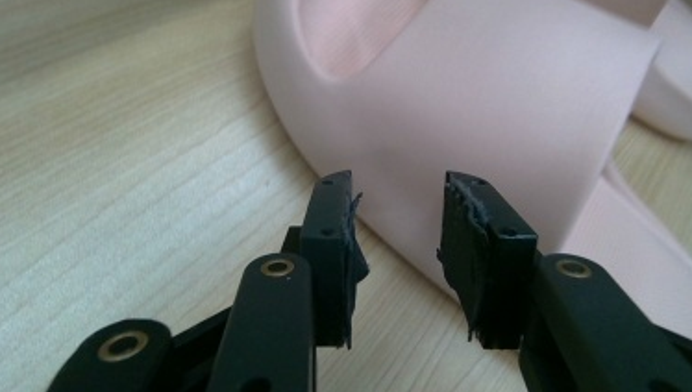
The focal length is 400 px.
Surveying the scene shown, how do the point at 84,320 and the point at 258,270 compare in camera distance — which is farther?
the point at 84,320

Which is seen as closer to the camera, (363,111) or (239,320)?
(239,320)

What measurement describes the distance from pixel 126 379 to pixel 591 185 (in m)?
0.12

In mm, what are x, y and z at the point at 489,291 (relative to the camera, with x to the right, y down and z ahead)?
(28, 19, 78)

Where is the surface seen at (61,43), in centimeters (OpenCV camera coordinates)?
(-10.0, -5.4, 14.3)

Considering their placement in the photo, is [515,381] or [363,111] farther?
[515,381]

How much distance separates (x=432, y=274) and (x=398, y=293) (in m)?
0.01

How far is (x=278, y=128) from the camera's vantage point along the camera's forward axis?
0.525ft

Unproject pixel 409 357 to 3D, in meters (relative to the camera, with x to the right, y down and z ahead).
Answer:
(0.024, 0.060, 0.147)

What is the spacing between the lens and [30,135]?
13.0cm

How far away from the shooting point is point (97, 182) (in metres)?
0.13

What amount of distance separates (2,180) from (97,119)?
3.2 centimetres

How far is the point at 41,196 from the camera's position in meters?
0.13

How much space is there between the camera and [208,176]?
0.14m

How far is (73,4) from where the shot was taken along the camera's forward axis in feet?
0.49

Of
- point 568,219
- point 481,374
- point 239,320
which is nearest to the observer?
point 239,320

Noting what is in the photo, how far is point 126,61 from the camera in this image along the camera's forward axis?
0.15m

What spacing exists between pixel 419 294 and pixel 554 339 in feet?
0.28

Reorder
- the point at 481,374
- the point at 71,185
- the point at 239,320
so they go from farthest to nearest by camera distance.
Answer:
the point at 481,374 → the point at 71,185 → the point at 239,320

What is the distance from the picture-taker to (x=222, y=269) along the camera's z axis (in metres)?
0.14

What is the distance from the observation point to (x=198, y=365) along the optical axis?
67 mm

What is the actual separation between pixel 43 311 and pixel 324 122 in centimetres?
10.1
